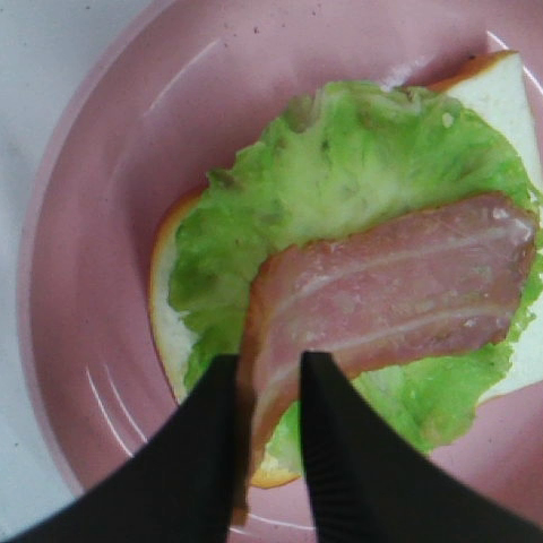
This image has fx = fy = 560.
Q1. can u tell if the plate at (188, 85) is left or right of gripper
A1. For the plate at (188, 85), it's left.

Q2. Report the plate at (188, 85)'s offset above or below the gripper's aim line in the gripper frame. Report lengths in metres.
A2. Move 0.059 m up.

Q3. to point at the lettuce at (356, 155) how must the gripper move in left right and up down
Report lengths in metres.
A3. You'd go 0.025 m to the right and 0.042 m up.

